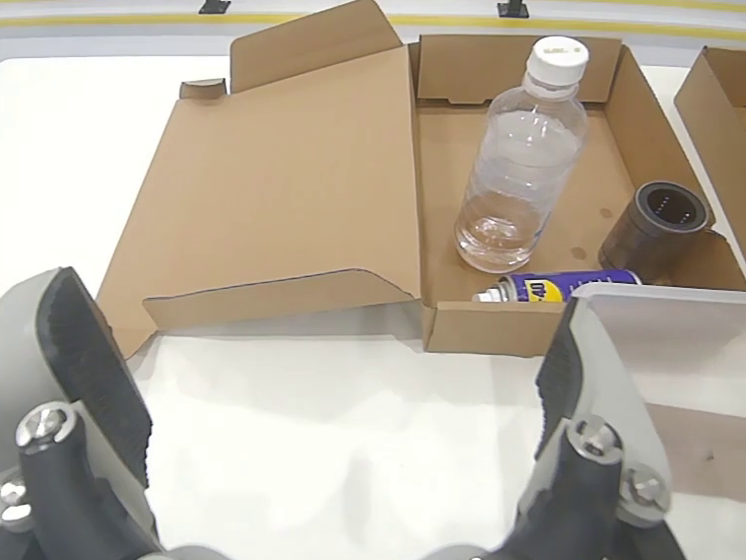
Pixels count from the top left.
1. If the gripper is at the image centre, which way, right or left, must it move in the image to get away from the bottle @ (538, 125)?
A) right B) left
B) left
2. A guess about which side of the bottle @ (538, 125) the black cylinder @ (665, 216) is on turned out correct. Which side was guessed, right or left?
A) right B) left
A) right
